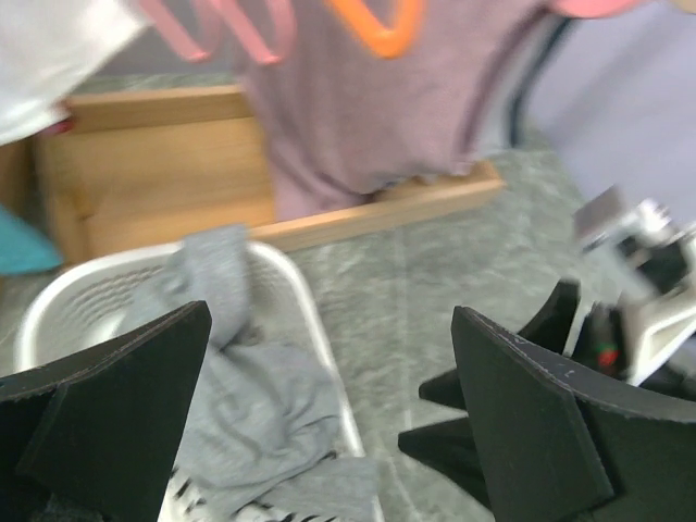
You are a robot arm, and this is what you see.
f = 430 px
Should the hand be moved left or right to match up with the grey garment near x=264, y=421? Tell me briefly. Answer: The answer is left.
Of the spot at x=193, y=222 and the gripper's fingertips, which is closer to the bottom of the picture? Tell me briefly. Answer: The gripper's fingertips are nearer the bottom of the picture than the spot at x=193, y=222.
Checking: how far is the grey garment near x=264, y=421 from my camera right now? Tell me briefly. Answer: 32.8 centimetres.
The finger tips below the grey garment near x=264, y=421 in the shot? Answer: No.
